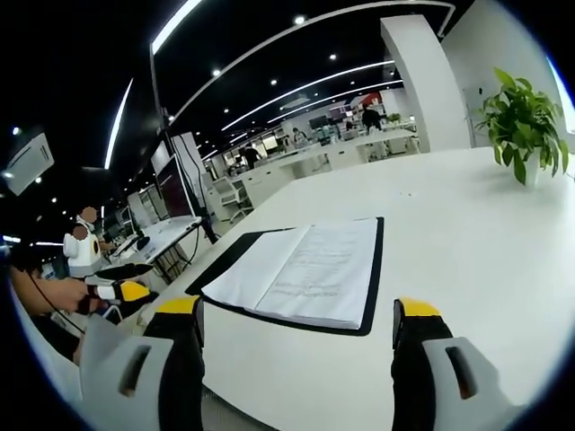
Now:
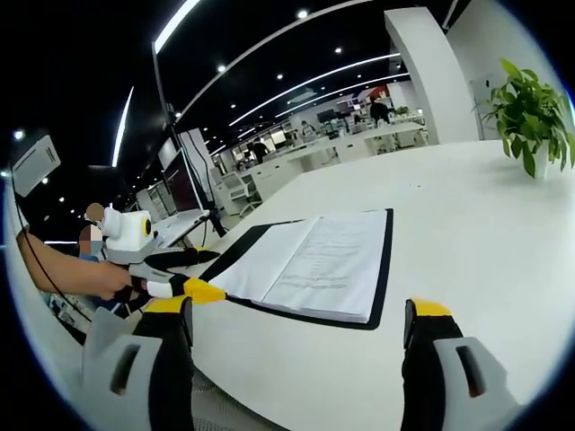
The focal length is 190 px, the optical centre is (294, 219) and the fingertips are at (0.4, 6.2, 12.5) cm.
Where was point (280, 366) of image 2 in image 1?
[275, 372]
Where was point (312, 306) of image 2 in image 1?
[304, 313]
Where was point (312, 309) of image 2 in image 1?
[304, 316]
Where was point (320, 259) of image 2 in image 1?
[312, 268]
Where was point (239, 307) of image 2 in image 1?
[232, 315]
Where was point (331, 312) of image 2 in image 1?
[324, 319]
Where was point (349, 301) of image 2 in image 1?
[341, 308]
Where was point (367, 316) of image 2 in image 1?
[358, 323]
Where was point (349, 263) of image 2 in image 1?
[341, 271]
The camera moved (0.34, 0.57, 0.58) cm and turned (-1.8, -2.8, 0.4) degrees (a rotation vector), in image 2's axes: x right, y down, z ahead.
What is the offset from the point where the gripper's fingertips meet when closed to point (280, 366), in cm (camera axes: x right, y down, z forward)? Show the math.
Same point in image 1: (275, 372)
Lens distortion: too large to triangulate
Estimated depth ≈ 19.0 cm
Right of the camera ≈ -1.8 cm
Down from the camera ≈ 19.0 cm
Offset = (right, down, depth) - fingertips = (-1.8, 19.0, 19.0) - (0.4, 6.2, 12.5) = (-2.2, 12.8, 6.5) cm
If I closed now, would that point be between the fingertips? no
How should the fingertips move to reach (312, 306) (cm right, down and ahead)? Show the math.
Same point in image 1: (304, 313)
Lens distortion: small
Without the rotation = (304, 313) rotated by (1.8, 2.8, -0.4) degrees = (314, 306)
Disparity in x = 314 - 312 = 2 px, too small to triangulate
Estimated depth ≈ 25.4 cm
Right of the camera ≈ 2.5 cm
Down from the camera ≈ 12.6 cm
Offset = (right, down, depth) - fingertips = (2.5, 12.6, 25.4) - (0.4, 6.2, 12.5) = (2.1, 6.4, 12.9) cm
If I closed now, would that point be between the fingertips? no
